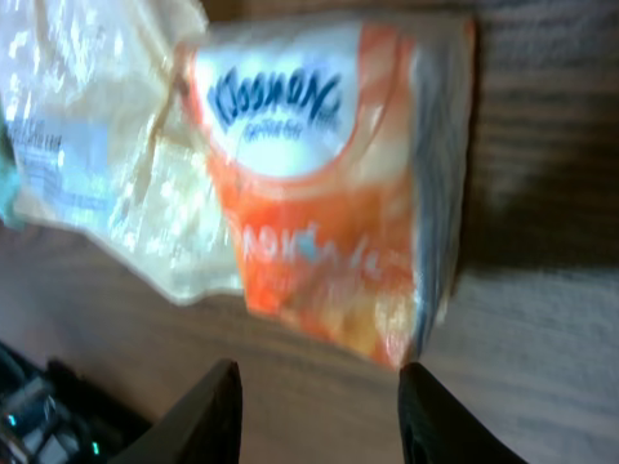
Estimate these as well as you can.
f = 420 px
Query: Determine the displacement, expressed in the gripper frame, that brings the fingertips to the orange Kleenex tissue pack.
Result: The move is 0 millimetres to the left, 63 millimetres up and 3 millimetres back.
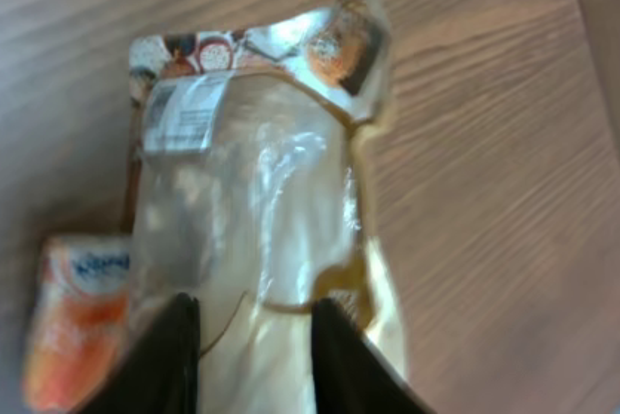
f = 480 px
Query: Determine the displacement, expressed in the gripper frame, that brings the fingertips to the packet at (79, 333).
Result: The move is 86 millimetres to the left, 96 millimetres down and 90 millimetres forward.
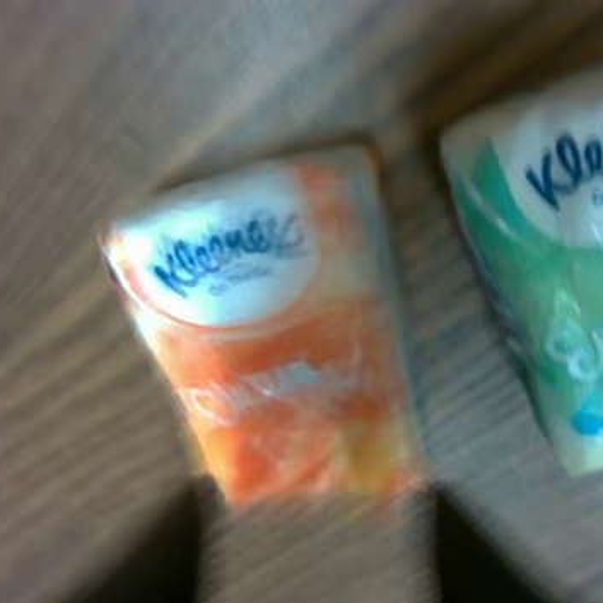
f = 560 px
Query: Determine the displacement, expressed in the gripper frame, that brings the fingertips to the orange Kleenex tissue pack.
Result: The move is 14 millimetres to the left, 37 millimetres up and 20 millimetres forward.
